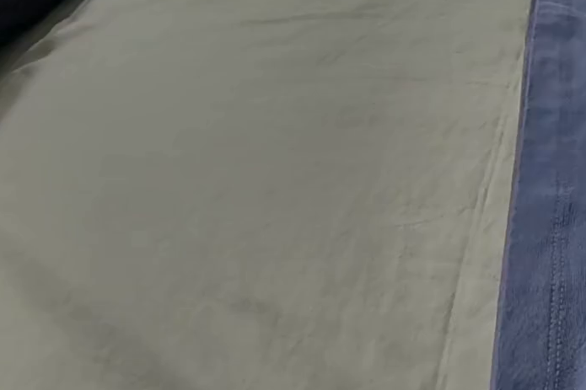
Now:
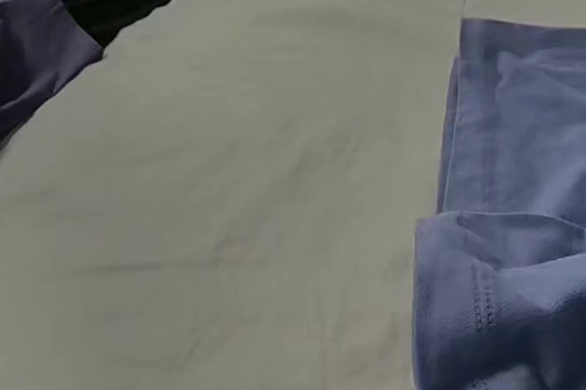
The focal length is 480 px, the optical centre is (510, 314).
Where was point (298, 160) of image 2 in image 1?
out of view
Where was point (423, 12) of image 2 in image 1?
out of view
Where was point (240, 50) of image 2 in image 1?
out of view
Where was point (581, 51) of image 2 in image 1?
out of view
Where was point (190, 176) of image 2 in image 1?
out of view
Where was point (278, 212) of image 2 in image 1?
out of view
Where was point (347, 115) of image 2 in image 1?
out of view
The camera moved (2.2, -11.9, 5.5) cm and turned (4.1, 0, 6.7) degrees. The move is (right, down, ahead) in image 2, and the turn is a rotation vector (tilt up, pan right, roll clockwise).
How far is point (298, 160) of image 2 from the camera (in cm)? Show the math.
In image 1: out of view, so can't triangulate
Depth by eye ~ 21.8 cm
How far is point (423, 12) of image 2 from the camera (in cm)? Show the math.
In image 1: out of view, so can't triangulate
Depth by eye ~ 31.1 cm
